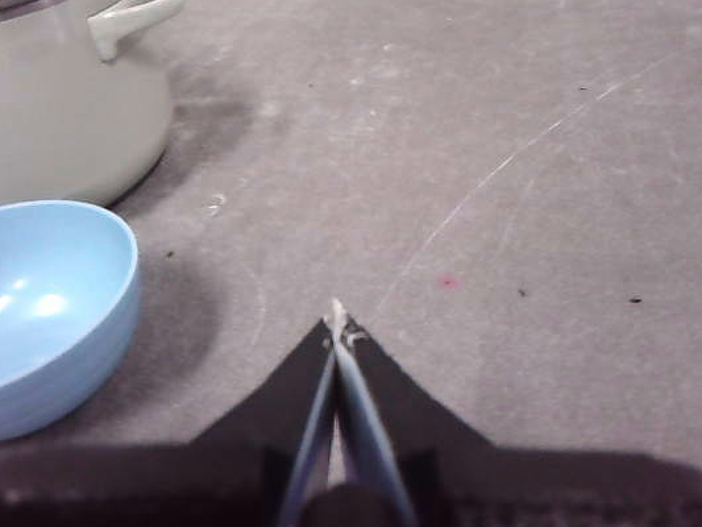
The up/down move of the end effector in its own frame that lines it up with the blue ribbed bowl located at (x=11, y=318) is 7.9 cm down.
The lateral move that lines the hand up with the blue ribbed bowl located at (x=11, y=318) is 15.9 cm left.
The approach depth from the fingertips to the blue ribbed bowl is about 13.8 cm.
